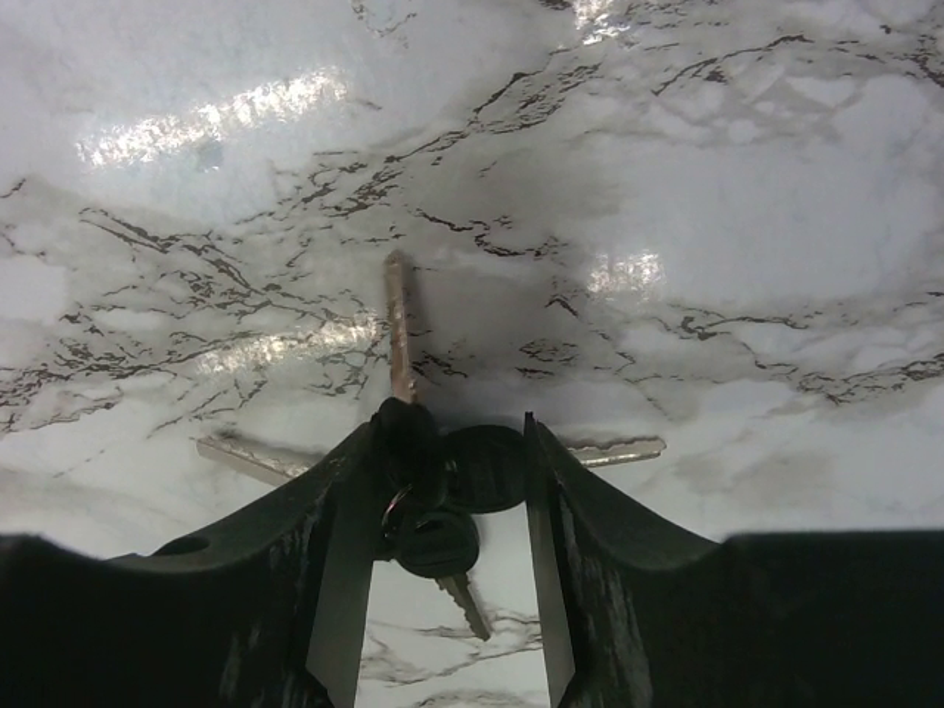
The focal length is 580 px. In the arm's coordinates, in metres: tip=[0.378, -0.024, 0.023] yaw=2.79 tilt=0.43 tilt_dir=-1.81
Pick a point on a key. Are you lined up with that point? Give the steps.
Key: at (437, 542)
Going straight down, the gripper lands at: (454, 416)
Error right in the picture ≈ -0.005 m
Error up in the picture ≈ -0.036 m
Picture right, in the arm's axes = (cos(yaw), sin(yaw)) = (cos(2.79), sin(2.79)) = (-0.939, 0.344)
Picture up, in the arm's axes = (-sin(yaw), cos(yaw)) = (-0.344, -0.939)
Move = error right × picture right + error up × picture up = -0.005 × (-0.939, 0.344) + (-0.036) × (-0.344, -0.939) = (0.017, 0.032) m
Goal = tip + move = (0.378, -0.024) + (0.017, 0.032) = (0.395, 0.008) m
Distance to move = √(0.017² + 0.032²) = 0.036 m
Lined up (within 0.02 m)? 0.036 ≥ 0.02, so no
